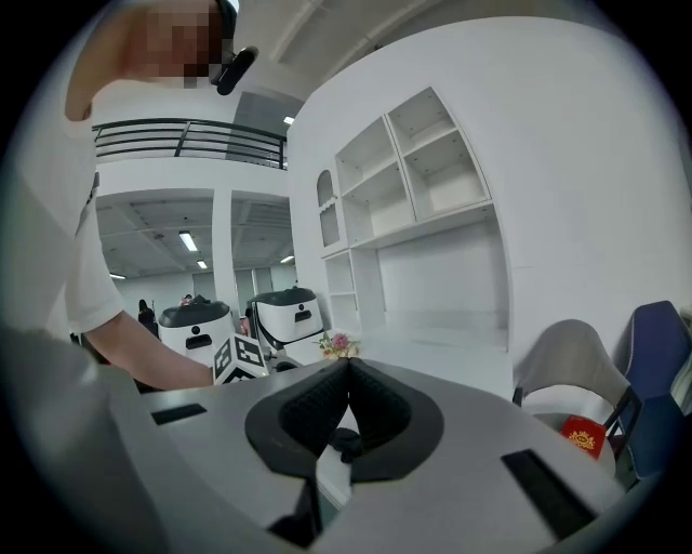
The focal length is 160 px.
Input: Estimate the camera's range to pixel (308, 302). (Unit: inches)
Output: 56 in
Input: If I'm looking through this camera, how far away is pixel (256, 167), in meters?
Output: 1.84 m
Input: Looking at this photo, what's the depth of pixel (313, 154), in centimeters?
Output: 161 cm
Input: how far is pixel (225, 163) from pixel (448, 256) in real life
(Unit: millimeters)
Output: 2628 mm
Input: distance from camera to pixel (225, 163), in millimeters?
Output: 1560 mm
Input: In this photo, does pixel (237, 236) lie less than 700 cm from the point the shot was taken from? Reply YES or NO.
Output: YES
